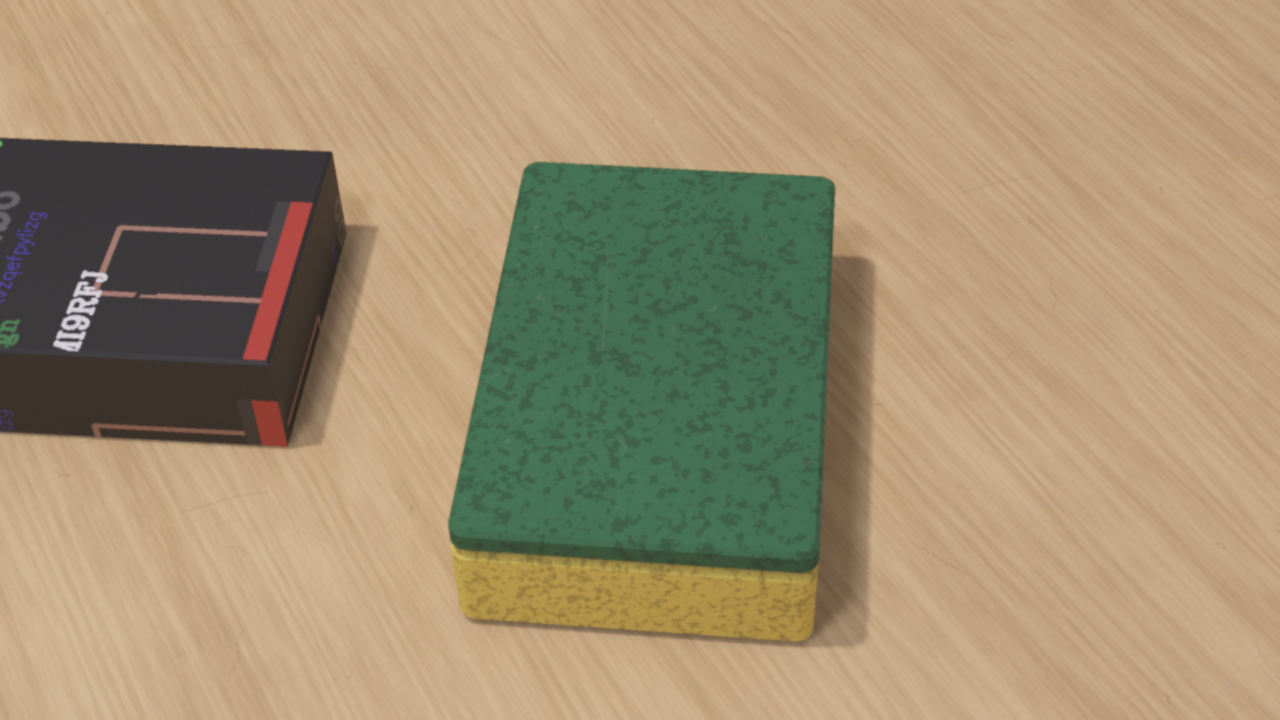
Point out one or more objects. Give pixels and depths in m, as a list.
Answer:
- sponge [652, 405]: 0.381 m

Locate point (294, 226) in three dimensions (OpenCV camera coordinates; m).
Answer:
(-0.076, -0.029, 0.422)

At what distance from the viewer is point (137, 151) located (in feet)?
1.443

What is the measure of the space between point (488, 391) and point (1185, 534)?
0.145 metres

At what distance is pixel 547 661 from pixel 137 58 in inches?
8.85

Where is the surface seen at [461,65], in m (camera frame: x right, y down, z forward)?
(-0.047, -0.077, 0.504)

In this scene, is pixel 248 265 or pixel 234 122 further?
pixel 234 122

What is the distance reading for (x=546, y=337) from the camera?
15.52 inches

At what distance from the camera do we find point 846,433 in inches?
16.27

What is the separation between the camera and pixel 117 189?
1.414 feet

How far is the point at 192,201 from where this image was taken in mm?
428

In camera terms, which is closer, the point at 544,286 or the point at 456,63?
the point at 544,286

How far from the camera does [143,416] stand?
1.341 ft

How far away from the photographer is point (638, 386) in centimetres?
38.4

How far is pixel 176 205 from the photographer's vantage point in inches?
16.81

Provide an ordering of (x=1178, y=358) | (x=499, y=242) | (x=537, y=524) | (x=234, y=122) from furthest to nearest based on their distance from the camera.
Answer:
1. (x=234, y=122)
2. (x=499, y=242)
3. (x=1178, y=358)
4. (x=537, y=524)

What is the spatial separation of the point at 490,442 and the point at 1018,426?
0.118 m

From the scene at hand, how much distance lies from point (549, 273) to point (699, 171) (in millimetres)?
46
